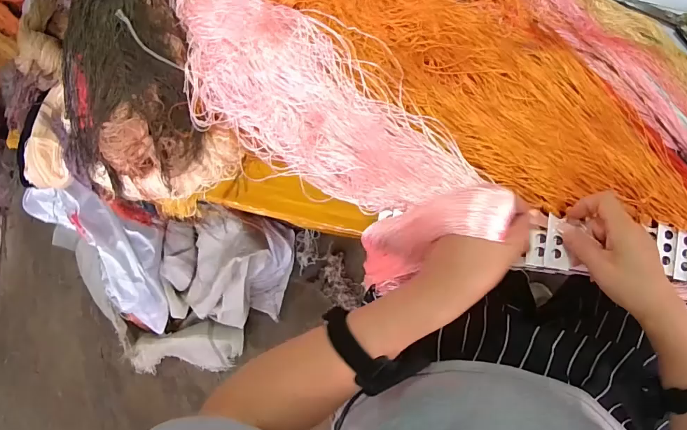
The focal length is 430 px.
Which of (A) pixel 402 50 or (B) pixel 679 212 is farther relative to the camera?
(A) pixel 402 50

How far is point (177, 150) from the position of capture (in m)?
0.518

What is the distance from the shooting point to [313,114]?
0.502 m

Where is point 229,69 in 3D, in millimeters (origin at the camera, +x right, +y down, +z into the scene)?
(-150, -175, 507)

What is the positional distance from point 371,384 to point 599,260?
22.8 centimetres

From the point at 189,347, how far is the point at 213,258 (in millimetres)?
336

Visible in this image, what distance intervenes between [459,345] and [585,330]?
170mm

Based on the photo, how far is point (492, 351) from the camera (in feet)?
1.475

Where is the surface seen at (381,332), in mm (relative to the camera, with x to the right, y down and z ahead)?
(28, 95, 340)

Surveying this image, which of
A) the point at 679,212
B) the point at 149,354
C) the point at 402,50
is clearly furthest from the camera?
the point at 149,354

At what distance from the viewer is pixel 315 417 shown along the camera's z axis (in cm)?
33.4

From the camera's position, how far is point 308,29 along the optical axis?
0.480m

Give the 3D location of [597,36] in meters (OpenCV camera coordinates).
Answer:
(0.279, -0.204, 0.395)

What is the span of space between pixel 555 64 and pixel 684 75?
15.2 cm

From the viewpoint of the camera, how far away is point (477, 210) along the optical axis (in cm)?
33.7

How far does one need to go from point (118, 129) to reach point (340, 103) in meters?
0.276

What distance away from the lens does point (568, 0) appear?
42.8 centimetres

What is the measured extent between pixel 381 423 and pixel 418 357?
3.28 inches

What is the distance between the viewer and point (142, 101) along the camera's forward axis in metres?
0.484

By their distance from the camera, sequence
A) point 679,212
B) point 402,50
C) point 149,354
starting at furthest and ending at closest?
point 149,354, point 402,50, point 679,212

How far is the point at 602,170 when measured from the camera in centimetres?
36.7
